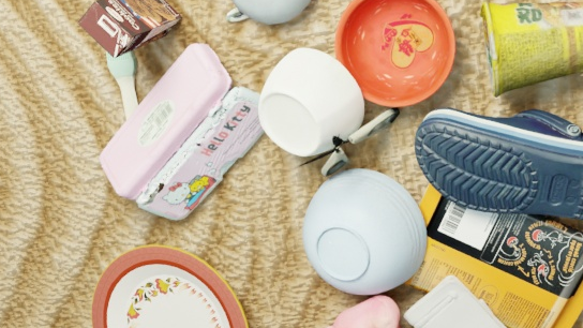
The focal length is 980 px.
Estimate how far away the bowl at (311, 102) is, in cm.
107.2
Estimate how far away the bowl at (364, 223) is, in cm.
111.9
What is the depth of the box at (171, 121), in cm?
114.9
